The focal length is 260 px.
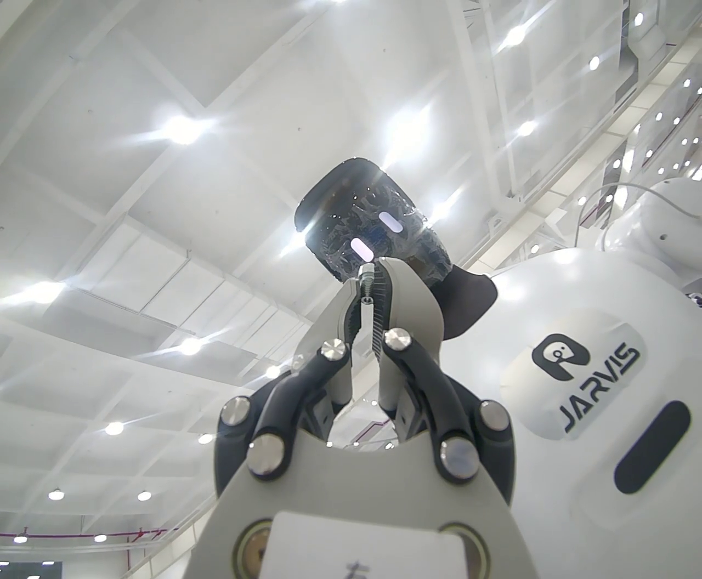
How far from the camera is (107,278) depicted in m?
3.449

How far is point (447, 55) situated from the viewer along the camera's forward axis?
10.478 ft

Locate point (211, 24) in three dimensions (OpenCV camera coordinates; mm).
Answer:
(-1552, -2563, 2487)

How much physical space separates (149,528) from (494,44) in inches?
440.96

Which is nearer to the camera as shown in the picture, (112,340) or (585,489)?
(585,489)

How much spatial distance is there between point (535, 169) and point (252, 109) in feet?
15.287

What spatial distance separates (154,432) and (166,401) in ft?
2.632

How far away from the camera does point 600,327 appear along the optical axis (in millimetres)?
184

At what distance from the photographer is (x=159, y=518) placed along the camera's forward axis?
530.7 centimetres

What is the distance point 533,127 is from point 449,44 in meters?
1.936

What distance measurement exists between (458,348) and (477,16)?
4349 millimetres

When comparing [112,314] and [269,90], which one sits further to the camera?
[112,314]

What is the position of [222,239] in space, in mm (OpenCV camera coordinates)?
(-2003, -521, 3736)

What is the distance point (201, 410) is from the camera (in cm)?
475.0

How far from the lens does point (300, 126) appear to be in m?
3.292

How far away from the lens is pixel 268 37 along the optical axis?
105.42 inches

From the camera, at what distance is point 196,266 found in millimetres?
3663

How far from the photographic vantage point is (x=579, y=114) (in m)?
4.153

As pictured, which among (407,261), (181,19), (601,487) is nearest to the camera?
(601,487)

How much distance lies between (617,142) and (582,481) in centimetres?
599.5

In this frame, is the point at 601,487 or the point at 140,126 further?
the point at 140,126

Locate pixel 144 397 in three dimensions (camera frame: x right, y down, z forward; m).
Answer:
(-3.652, 2.056, 4.122)

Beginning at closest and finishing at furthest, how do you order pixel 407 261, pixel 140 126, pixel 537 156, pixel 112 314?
pixel 407 261 → pixel 140 126 → pixel 112 314 → pixel 537 156
